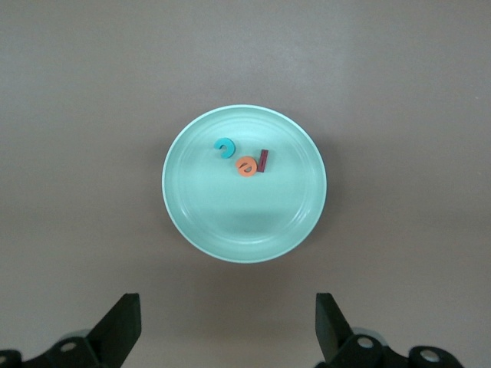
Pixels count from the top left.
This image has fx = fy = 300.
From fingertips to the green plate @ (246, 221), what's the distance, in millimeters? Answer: 222 millimetres
